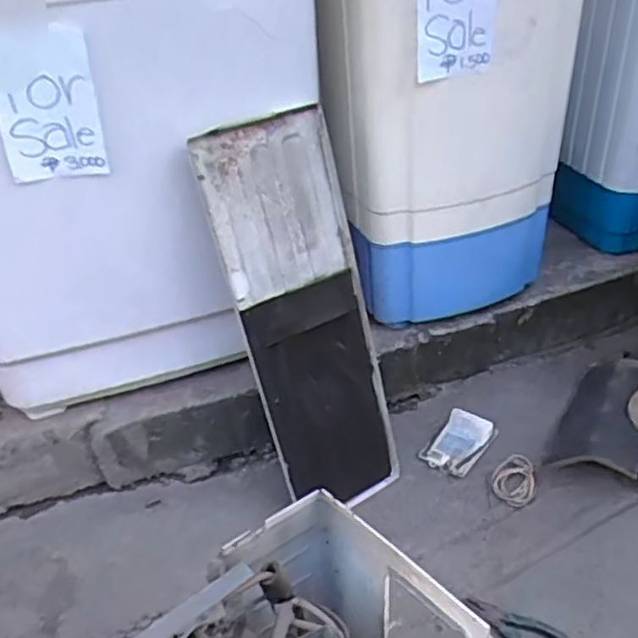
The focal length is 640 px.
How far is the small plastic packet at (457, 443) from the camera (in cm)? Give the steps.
Opposite edges: (479, 416), (438, 470)
True span ≈ 14.5 cm
Apparent span = √((479 - 438)² + (470 - 416)²) = 68 px
Depth = focal length × true span / apparent span = 640 × 14.5 / 68 = 136.5 cm
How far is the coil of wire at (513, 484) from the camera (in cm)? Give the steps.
Opposite edges: (516, 453), (515, 508)
True span ≈ 10.9 cm
Apparent span = √((516 - 515)² + (508 - 453)²) = 55 px
Depth = focal length × true span / apparent span = 640 × 10.9 / 55 = 126.8 cm
